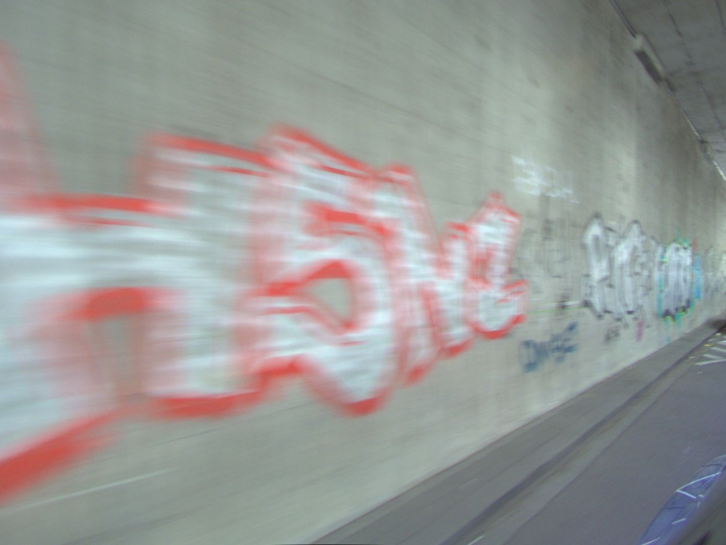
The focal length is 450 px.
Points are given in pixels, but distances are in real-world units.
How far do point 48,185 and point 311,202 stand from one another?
46.3 inches

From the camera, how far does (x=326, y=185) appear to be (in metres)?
2.36

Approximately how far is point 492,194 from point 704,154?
12.5 m

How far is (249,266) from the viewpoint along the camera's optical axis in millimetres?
2021

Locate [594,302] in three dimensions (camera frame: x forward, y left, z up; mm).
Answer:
(5736, -2807, -355)

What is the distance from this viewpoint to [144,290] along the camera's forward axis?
1637 millimetres

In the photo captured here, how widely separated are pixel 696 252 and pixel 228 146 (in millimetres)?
13381

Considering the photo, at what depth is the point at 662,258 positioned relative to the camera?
28.7 ft

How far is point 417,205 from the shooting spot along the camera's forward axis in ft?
9.82

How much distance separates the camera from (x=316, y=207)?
2330 millimetres

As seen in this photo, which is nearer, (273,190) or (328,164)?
(273,190)

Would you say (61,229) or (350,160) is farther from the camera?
(350,160)

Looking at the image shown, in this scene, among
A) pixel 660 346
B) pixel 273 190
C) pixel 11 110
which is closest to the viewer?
pixel 11 110

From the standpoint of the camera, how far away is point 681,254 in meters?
10.3

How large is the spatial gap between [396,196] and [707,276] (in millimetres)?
14394

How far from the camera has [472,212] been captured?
139 inches

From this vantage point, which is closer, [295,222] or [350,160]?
[295,222]

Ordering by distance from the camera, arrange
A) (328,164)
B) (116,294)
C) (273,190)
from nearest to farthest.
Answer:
(116,294), (273,190), (328,164)

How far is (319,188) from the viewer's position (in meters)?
2.33

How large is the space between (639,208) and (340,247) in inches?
263

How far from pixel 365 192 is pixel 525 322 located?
7.84 ft

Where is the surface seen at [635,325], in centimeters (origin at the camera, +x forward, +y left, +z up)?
(742, -426, -80)

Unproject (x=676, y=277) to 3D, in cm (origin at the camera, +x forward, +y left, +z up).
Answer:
(989, -648, -9)
